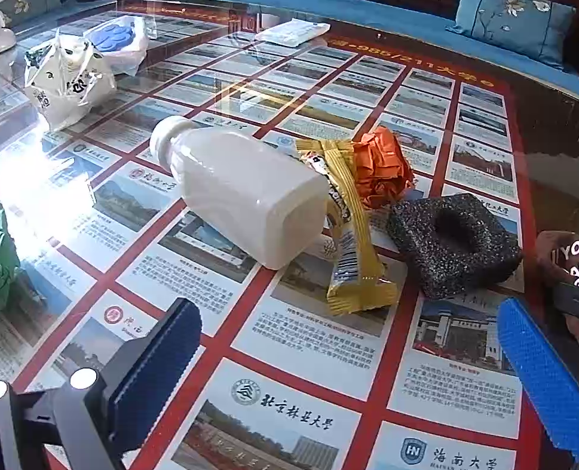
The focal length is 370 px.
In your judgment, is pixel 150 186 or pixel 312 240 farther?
pixel 150 186

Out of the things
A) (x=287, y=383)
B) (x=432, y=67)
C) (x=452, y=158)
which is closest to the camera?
(x=287, y=383)

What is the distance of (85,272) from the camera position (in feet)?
0.67

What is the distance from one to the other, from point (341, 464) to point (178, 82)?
16.81 inches

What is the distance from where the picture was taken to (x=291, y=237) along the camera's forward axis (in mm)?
199

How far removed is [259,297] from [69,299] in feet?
0.38

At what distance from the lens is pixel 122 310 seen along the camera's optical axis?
0.621 ft

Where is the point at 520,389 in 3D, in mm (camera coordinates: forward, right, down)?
(158, 120, 88)

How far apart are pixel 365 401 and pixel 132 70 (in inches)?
17.18

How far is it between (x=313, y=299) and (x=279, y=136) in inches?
6.92

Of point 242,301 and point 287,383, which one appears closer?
point 287,383

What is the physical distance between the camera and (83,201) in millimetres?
249

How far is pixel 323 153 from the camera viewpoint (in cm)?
22.9

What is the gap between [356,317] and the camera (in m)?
0.20

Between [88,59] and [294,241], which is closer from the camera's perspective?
[294,241]

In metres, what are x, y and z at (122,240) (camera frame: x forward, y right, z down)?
(0.226, -0.111, 0.006)

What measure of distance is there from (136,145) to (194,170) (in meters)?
0.13

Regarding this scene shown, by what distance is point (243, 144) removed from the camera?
8.51 inches

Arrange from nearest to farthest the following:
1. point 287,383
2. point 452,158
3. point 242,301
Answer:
point 287,383 → point 242,301 → point 452,158

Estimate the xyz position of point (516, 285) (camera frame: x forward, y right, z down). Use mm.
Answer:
(210, 149, 38)

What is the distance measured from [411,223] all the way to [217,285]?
0.392ft

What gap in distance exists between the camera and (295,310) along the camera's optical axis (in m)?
0.20

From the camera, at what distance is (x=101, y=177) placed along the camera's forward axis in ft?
0.89
